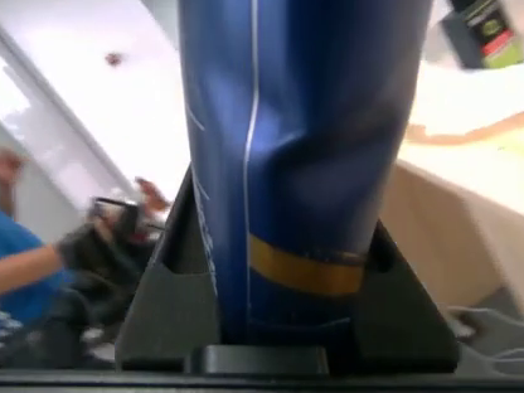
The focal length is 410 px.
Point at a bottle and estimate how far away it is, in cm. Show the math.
Position in the image: (485, 40)
Endpoints: (449, 39), (504, 10)
Span in the image = √((504 - 449)² + (39 - 10)²) = 62 px
Real span ≈ 7.5 cm
Depth = focal length · real span / span in the image = 410 · 7.5 / 62 = 49.6 cm
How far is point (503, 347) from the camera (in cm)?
125.3
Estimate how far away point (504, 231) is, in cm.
36.5
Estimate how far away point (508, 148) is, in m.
0.402
